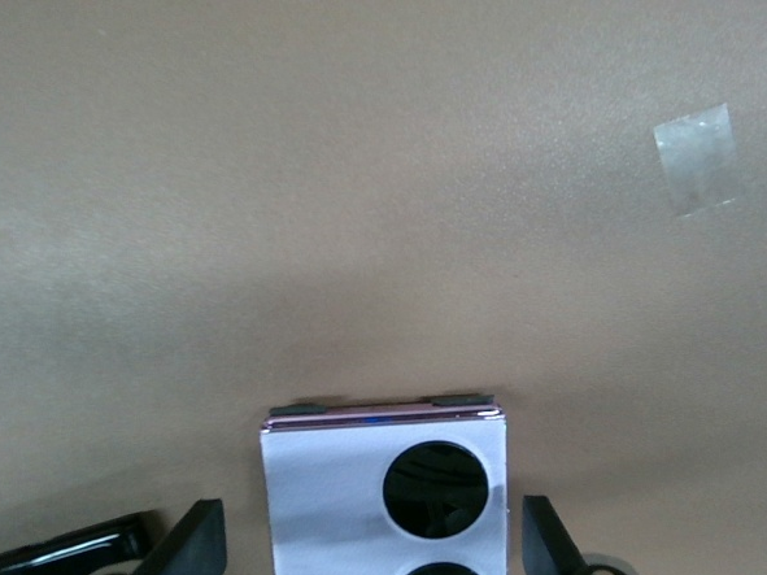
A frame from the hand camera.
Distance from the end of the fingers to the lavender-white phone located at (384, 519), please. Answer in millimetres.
~11 mm
